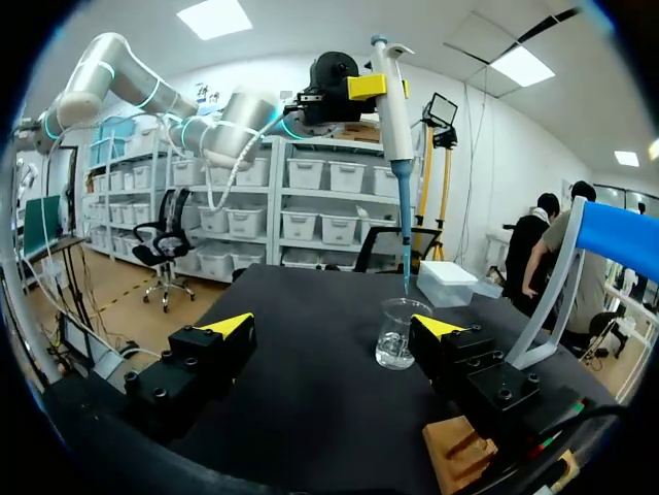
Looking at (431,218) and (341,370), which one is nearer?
(341,370)

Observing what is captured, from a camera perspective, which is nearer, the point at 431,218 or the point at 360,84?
the point at 360,84

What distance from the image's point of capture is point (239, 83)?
1.868 m

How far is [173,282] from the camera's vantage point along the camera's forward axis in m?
1.754

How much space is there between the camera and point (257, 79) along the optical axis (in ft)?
6.130

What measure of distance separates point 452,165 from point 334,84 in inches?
93.82

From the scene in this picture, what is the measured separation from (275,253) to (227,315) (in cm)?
149.7

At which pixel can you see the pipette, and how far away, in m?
[391, 103], 0.170 m

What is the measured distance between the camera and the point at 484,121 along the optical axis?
1949 millimetres

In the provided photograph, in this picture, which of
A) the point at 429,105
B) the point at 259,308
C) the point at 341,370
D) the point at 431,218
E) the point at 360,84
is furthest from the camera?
the point at 431,218

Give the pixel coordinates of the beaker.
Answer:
(396, 334)

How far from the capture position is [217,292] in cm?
177.3

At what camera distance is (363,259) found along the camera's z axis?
0.989 meters

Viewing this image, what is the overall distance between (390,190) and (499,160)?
1.844m

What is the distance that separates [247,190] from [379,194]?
3.508ft

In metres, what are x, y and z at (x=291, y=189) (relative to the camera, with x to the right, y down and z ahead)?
(-0.326, -0.408, 1.656)

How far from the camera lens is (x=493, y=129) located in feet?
6.446

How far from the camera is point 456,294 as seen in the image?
1.335ft

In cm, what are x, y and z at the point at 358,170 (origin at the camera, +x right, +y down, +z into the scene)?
(19.6, -54.7, 162.2)
